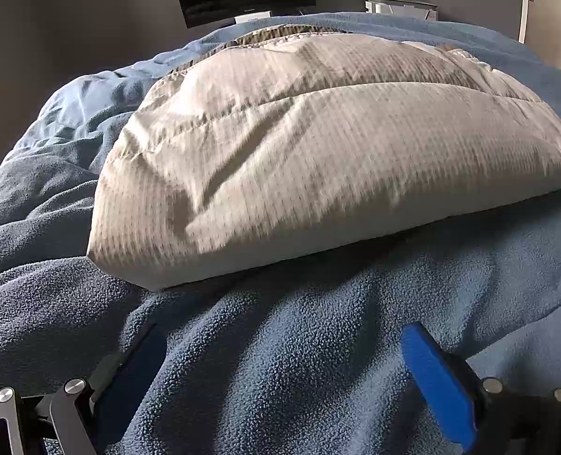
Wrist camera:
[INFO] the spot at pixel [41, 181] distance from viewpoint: 28 cm
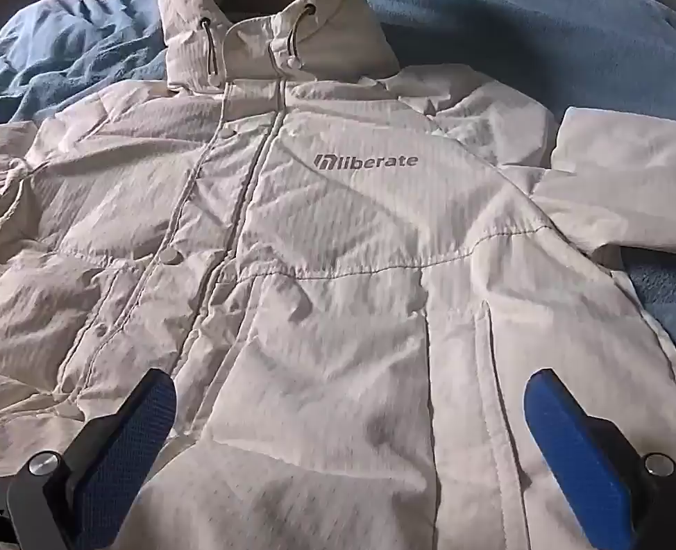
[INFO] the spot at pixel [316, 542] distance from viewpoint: 12 cm
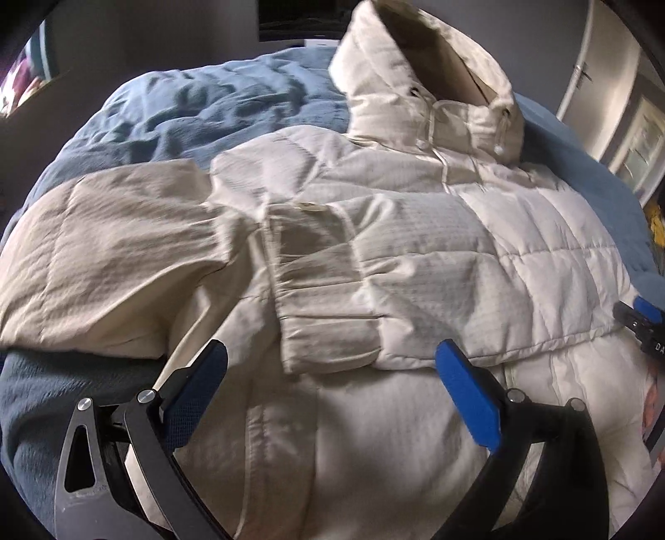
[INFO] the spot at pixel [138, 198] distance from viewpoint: 16 cm
